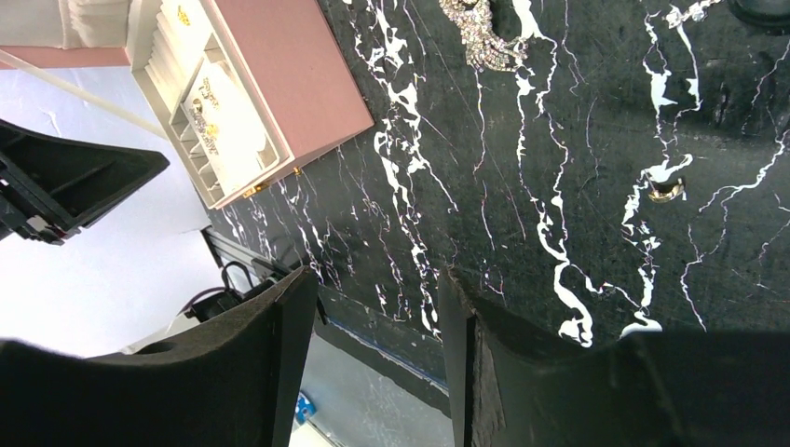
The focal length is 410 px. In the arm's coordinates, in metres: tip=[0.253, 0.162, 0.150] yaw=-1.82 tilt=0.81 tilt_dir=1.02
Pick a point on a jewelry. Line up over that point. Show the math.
Jewelry: pixel (497, 55)
Going straight down, the gripper lands at: (552, 153)
Offset right in the image ≈ -0.042 m
Offset up in the image ≈ 0.046 m
Image right, in the arm's axes = (cos(yaw), sin(yaw)) = (cos(-1.82), sin(-1.82)) = (-0.247, -0.969)
Image up, in the arm's axes = (-sin(yaw), cos(yaw)) = (0.969, -0.247)
Move = offset right × image right + offset up × image up = -0.042 × (-0.247, -0.969) + 0.046 × (0.969, -0.247) = (0.055, 0.029) m
New position = tip + move = (0.253, 0.162) + (0.055, 0.029) = (0.308, 0.191) m
Distance to move = √(0.055² + 0.029²) = 0.062 m
Lined up before moving (within 0.02 m)? 0.062 ≥ 0.02, so no
